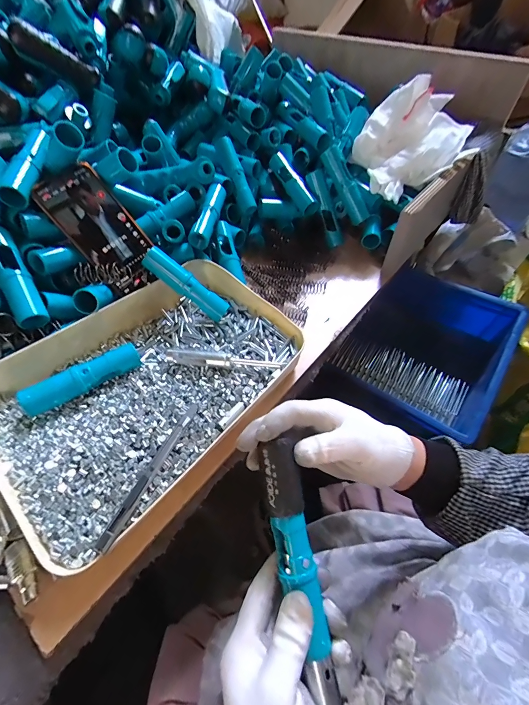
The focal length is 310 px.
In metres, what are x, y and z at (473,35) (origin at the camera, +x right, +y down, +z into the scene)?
(0.829, -1.259, 1.243)

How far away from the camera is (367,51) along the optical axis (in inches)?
25.30

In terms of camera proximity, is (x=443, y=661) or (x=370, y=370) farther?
(x=370, y=370)

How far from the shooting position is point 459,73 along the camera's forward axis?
0.575m

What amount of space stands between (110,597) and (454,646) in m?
0.275

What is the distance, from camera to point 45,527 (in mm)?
260

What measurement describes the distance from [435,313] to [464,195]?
23.7cm

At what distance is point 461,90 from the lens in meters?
0.619

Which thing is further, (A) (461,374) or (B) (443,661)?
(A) (461,374)

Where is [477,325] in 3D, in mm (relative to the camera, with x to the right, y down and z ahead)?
(453, -58, 666)

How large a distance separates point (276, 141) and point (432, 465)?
549 millimetres

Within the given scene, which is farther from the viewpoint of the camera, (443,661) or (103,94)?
(103,94)

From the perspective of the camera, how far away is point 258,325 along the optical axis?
406 mm

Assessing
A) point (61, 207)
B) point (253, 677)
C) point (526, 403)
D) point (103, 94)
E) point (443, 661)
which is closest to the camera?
point (443, 661)

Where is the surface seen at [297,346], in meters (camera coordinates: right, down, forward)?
(0.041, -0.007, 0.390)

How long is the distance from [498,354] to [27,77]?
0.910 m

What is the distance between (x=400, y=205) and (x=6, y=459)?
624mm

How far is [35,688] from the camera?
0.245 meters

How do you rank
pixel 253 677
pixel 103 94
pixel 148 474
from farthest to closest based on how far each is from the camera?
pixel 103 94, pixel 148 474, pixel 253 677

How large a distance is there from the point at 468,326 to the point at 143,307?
2.163 ft

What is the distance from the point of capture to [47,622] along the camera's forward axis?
26.0cm

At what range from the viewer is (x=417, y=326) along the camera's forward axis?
28.87 inches

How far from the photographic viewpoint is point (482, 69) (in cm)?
54.3
